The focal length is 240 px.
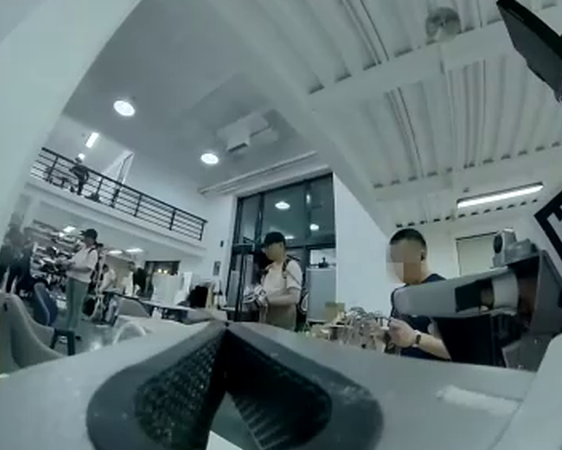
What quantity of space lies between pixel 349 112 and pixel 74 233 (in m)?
6.000

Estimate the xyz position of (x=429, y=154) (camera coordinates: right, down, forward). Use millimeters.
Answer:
(1711, -749, 2594)

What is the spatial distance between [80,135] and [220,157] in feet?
12.720

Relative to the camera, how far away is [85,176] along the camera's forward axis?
4649mm

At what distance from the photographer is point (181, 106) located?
15.964 ft

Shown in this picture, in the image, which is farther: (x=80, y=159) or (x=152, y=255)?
(x=152, y=255)

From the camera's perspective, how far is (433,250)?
4.389m

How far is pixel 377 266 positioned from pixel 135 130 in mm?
6610

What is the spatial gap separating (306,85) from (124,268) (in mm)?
5874

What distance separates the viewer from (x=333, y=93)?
5.834 ft

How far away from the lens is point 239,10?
3.594 feet

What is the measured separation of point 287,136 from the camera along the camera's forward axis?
5788mm

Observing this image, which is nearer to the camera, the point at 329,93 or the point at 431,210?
the point at 329,93

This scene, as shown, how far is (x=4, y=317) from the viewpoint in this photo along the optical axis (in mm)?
524

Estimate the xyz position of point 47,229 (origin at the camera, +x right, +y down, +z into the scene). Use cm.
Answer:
(-497.2, 22.1, 369.7)

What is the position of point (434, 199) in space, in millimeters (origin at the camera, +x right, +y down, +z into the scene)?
(2465, -362, 3725)

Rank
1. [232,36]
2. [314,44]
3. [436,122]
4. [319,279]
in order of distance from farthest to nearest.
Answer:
1. [319,279]
2. [436,122]
3. [314,44]
4. [232,36]

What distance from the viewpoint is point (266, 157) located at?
6509 mm

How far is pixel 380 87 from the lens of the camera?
163.0cm

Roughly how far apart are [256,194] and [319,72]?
5.883m

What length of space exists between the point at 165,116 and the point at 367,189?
4856 millimetres

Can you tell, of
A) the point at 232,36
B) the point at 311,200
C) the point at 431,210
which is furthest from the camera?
the point at 311,200

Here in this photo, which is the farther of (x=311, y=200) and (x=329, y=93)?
(x=311, y=200)
